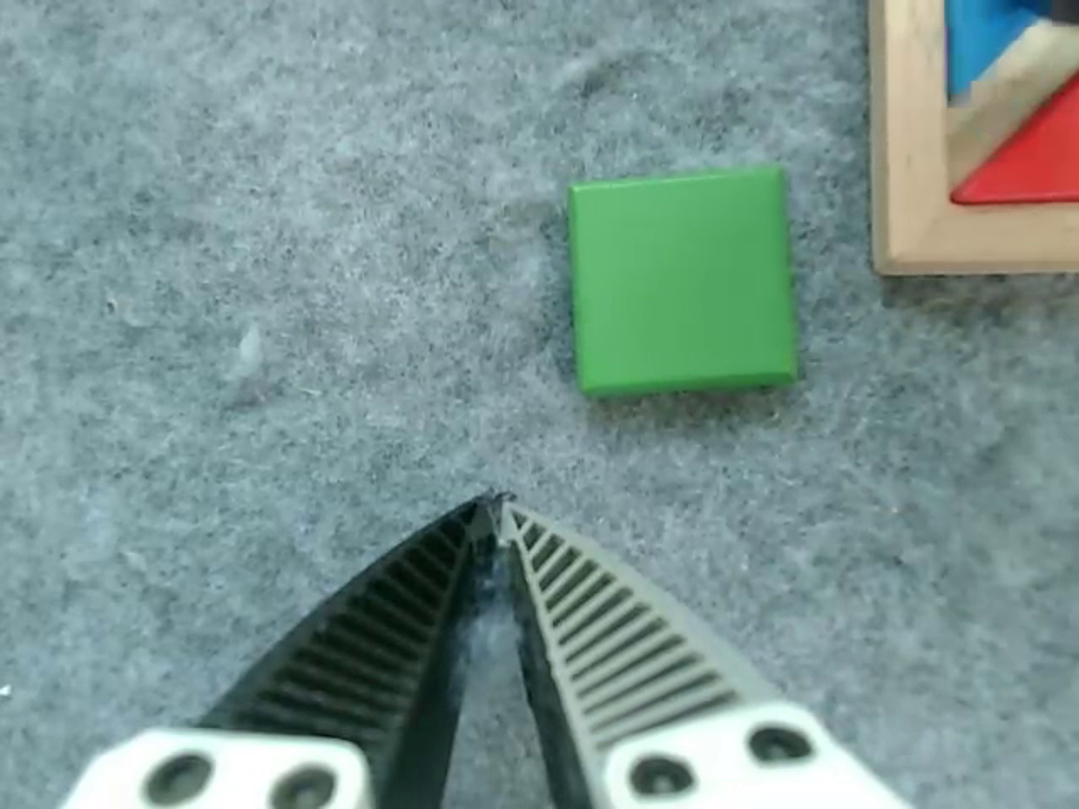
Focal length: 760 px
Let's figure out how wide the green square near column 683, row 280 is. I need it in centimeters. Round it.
3 cm or so.

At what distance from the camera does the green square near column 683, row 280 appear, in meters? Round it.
Close to 0.12 m.

